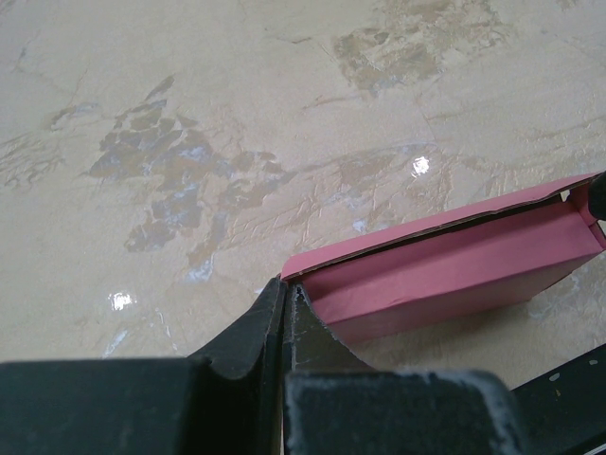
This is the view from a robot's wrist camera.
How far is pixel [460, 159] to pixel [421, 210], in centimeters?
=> 4.9 centimeters
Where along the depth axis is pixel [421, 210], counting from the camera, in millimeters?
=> Around 243 millimeters.
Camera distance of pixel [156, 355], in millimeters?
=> 228 millimeters, roughly.
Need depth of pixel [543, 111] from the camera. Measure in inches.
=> Maybe 10.3 inches.
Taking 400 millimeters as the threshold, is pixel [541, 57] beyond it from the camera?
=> No
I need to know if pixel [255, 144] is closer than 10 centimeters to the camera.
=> No
